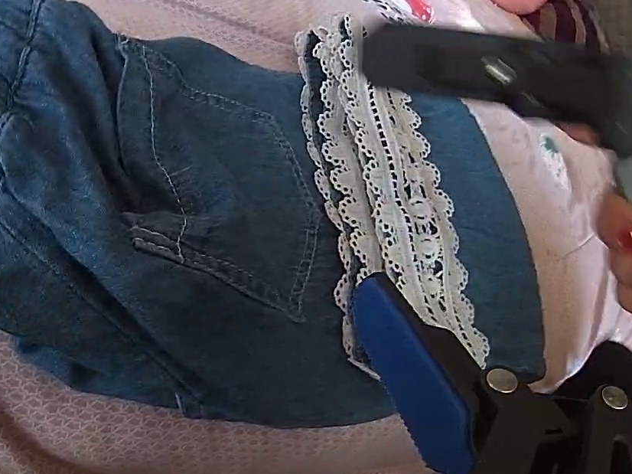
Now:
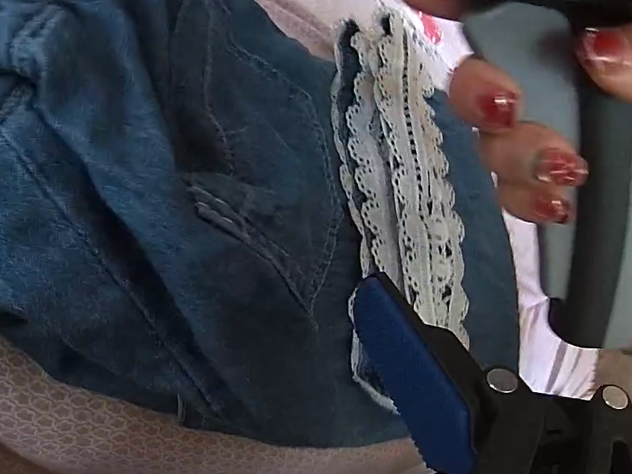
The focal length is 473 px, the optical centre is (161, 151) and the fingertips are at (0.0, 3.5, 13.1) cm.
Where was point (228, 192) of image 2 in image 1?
[163, 225]
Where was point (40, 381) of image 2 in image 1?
[65, 393]
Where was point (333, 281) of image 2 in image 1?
[319, 276]
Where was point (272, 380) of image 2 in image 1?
[243, 368]
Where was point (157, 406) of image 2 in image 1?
[160, 402]
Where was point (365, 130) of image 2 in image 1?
[339, 132]
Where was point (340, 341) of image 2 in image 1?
[331, 329]
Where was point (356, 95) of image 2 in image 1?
[324, 101]
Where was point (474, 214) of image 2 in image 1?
[466, 186]
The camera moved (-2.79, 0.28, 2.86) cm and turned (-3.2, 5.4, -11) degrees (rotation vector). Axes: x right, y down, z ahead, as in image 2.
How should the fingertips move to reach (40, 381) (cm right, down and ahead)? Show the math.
In image 1: (65, 393)
Lens distortion: too large to triangulate
Depth ≈ 11.4 cm
Right of the camera ≈ -3.3 cm
Down from the camera ≈ 6.2 cm
Offset = (right, down, depth) − fingertips = (-3.3, 6.2, 11.4) − (0.0, 3.5, 13.1) = (-3.3, 2.7, -1.7) cm
Between the fingers? no
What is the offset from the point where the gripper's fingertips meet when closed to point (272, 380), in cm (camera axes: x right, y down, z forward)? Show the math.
In image 1: (243, 368)
Lens distortion: significant, but it mostly cancels in the depth
Corrected for the turn = (243, 368) rotated by (3.2, -5.4, 11) degrees = (158, 342)
Shift in x = 158 − 272 = -114 px
Pixels from centre = 158 − 161 = -3 px
Depth = (focal length × move right − pixels from centre × move ahead) ÷ shift = (473 × (-2.79) − (-3) × 2.86) ÷ (-114) = (-1319.67 − (-8.58)) ÷ (-114) = -1311.09 ÷ (-114) = 11.5 cm
Right of the camera ≈ 3.0 cm
Down from the camera ≈ 6.2 cm
Offset = (right, down, depth) − fingertips = (3.0, 6.2, 11.5) − (0.0, 3.5, 13.1) = (3.0, 2.7, -1.6) cm
Between the fingers? no
